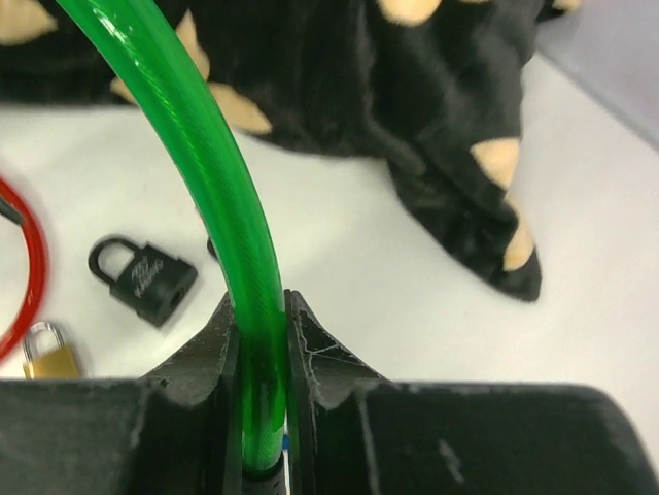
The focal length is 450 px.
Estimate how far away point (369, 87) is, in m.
0.331
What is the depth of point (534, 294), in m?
0.365
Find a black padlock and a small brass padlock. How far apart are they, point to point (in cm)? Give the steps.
Black padlock: pixel (152, 284), depth ≈ 34.7 cm
Small brass padlock: pixel (46, 366), depth ≈ 33.7 cm
Difference in the image plane ≈ 10.0 cm
Depth difference = 34.7 - 33.7 = 1.0 cm
Total distance = √(difference in the image plane² + depth difference²) = √(10.0² + 1.0²) = 10.0 cm
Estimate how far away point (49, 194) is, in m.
0.408
